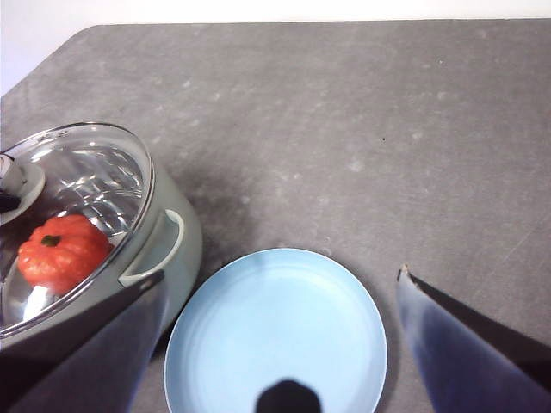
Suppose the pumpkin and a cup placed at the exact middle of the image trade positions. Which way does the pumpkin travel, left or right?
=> right
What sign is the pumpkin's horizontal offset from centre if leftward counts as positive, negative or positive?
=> positive
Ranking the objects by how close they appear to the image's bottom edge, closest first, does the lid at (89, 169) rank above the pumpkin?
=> no
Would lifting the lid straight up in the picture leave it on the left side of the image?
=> yes
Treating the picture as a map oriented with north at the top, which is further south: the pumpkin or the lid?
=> the pumpkin
